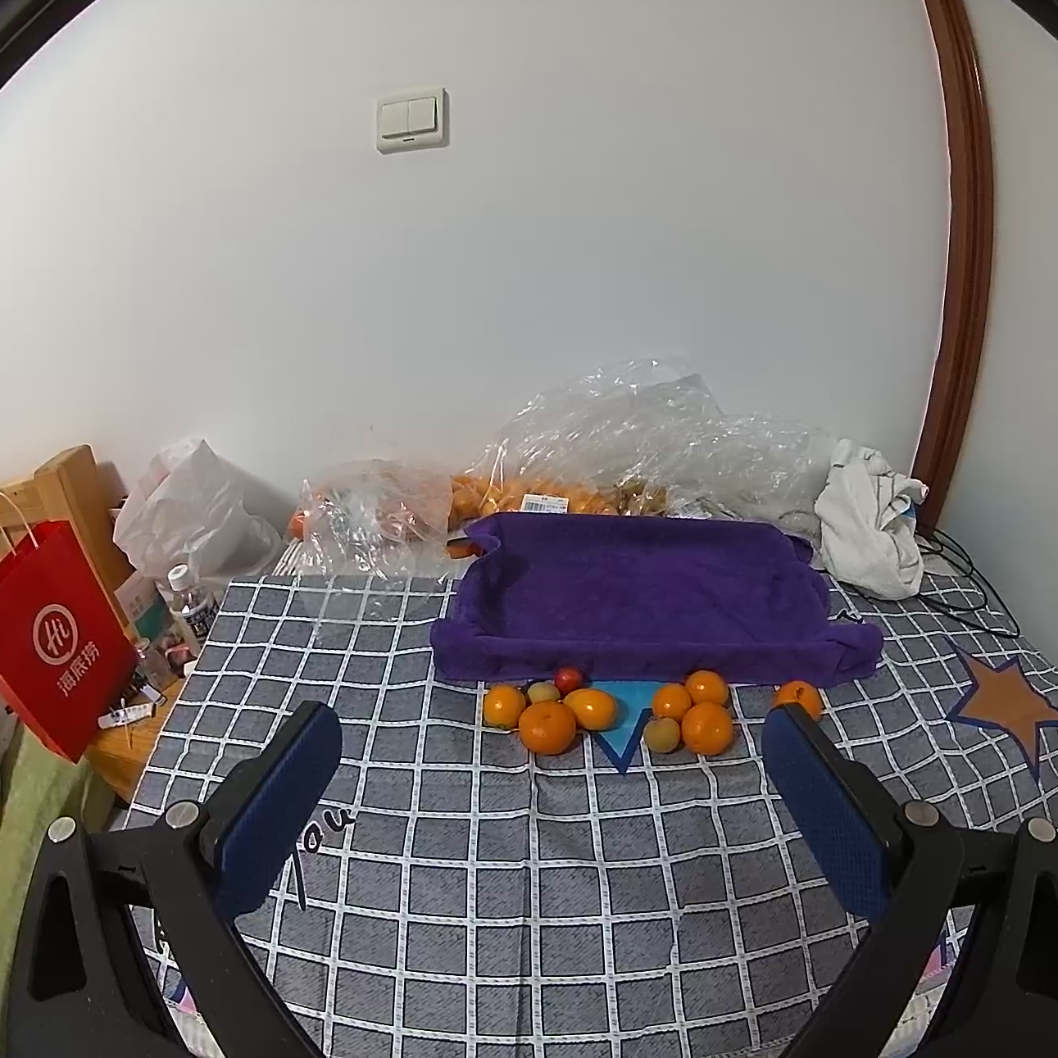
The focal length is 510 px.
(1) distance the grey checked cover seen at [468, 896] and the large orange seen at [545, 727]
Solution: approximately 13.3 cm
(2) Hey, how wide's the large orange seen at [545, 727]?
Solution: approximately 4.1 cm
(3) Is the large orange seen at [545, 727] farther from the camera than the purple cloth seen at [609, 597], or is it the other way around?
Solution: the purple cloth
